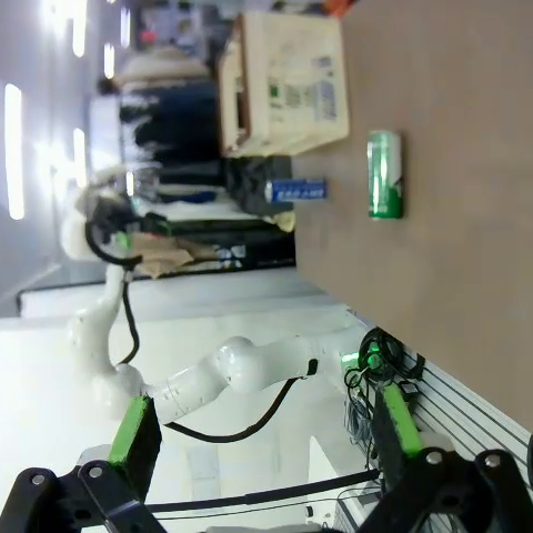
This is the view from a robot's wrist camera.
1. Give your best guess for how wide the green can at pixel x=385, y=173 is.
About 4.9 cm.
2. Let me know the depth of the green can at pixel x=385, y=173.
Around 56.5 cm.
